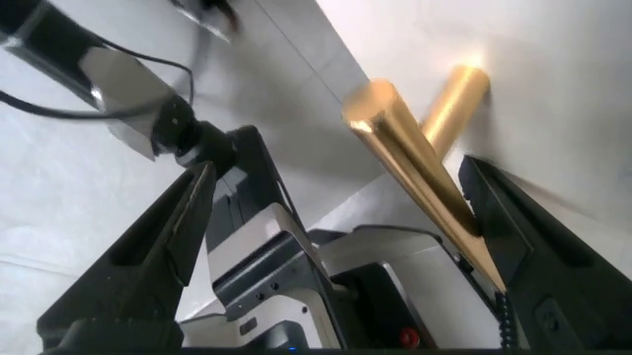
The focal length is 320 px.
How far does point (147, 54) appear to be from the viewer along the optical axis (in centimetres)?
63.7

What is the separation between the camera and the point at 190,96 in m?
0.719
